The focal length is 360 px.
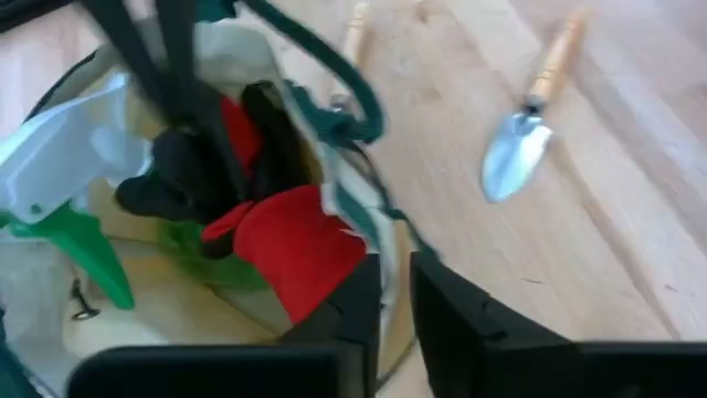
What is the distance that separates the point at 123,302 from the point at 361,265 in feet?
0.430

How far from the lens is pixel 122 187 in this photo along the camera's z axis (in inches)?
6.21

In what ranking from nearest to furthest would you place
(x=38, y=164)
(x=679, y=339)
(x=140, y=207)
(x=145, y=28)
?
(x=145, y=28) < (x=38, y=164) < (x=140, y=207) < (x=679, y=339)

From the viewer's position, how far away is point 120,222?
6.95 inches

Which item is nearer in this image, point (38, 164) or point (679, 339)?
point (38, 164)

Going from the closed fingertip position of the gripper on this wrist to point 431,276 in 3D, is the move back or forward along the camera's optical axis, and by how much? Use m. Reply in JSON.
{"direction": "back", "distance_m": 0.024}

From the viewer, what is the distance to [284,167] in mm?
176

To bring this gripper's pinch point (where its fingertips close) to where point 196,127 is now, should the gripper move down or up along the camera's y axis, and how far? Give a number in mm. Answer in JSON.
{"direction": "up", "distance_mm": 51}

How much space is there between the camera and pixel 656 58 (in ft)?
0.880

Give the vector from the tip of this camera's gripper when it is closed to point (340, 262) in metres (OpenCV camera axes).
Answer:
(-0.017, 0.007, 0.045)

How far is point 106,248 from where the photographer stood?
156mm

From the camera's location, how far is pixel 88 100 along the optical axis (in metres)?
0.145

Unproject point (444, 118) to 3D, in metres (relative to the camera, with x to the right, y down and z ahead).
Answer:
(0.069, -0.066, 0.281)

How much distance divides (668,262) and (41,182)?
0.332 m

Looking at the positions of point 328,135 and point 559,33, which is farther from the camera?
point 559,33

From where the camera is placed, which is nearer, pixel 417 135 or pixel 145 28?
pixel 145 28

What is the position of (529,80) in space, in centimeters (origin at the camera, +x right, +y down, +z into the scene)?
(13.7, -9.7, 28.0)

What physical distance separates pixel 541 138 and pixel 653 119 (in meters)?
0.079

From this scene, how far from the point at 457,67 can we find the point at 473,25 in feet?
0.147

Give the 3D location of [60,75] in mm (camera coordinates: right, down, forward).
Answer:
(-306, -131, 366)

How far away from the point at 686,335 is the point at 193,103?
286 mm

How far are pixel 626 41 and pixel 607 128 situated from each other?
0.263 feet

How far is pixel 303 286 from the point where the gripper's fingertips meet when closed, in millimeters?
57

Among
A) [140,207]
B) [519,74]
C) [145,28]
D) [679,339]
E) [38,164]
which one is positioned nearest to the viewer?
[145,28]

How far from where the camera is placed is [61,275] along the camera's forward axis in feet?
0.498

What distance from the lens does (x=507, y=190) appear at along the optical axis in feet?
0.835

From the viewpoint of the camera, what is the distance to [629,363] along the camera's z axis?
0.114 ft
